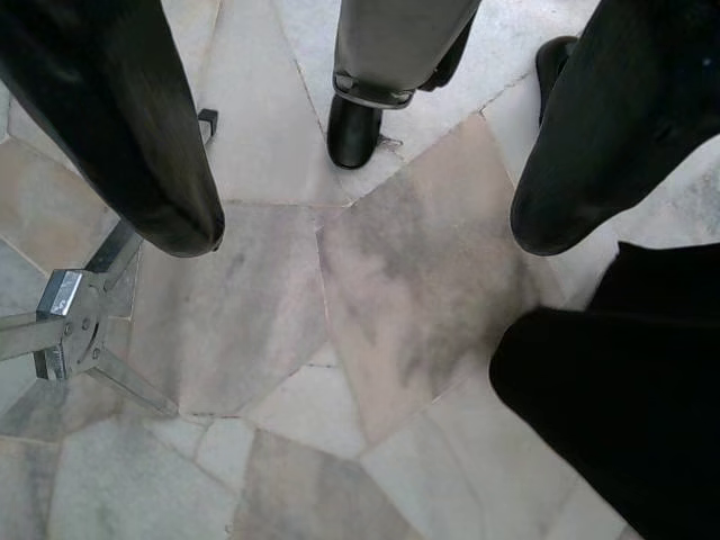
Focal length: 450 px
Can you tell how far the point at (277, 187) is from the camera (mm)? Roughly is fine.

618mm

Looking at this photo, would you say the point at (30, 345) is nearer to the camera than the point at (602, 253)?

yes

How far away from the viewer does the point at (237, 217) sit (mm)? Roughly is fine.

619mm

